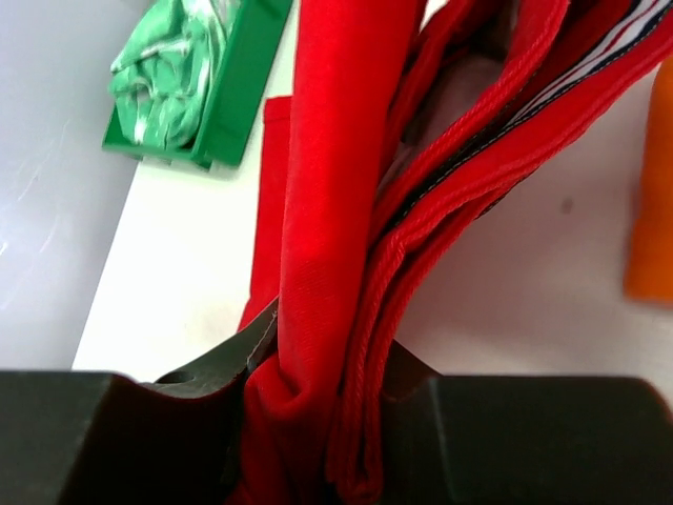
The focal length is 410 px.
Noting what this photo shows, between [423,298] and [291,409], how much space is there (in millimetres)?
220

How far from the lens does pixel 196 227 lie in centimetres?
53.2

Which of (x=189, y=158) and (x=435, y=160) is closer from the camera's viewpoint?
(x=435, y=160)

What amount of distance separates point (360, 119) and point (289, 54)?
17.72 inches

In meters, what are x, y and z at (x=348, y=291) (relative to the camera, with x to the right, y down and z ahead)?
(0.002, 0.006, 0.079)

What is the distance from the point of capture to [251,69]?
1.528 ft

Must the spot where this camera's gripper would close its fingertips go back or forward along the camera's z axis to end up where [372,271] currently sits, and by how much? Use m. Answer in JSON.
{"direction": "back", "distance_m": 0.064}

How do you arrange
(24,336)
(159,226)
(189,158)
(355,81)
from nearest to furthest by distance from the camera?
(355,81) < (189,158) < (159,226) < (24,336)

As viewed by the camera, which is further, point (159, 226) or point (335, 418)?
point (159, 226)

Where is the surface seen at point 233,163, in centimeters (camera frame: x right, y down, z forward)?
(-12.1, -11.2, 48.4)

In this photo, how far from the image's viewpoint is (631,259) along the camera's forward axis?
7.95 inches

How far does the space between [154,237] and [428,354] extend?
0.50 meters

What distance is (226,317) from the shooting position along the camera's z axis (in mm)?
439

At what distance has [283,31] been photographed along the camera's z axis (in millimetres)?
487

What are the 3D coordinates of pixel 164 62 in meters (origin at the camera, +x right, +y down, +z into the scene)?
(-0.253, -0.288, 0.598)

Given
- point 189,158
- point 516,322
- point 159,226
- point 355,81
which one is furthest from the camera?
point 159,226

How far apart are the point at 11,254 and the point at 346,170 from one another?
2.691 ft

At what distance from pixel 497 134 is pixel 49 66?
806mm

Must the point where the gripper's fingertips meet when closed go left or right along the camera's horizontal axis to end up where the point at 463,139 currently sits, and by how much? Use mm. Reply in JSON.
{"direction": "right", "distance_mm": 32}

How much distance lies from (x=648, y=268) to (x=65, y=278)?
0.85 m

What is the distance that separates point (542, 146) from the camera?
7.8 centimetres

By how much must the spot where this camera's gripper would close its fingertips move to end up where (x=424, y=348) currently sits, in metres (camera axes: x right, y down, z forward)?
(0.065, 0.043, 0.125)

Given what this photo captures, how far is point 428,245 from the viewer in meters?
0.09

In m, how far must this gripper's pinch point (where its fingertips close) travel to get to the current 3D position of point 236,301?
0.30

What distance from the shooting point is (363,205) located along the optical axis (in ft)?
0.26

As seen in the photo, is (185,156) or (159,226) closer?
(185,156)

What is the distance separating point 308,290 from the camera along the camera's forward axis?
0.254 feet
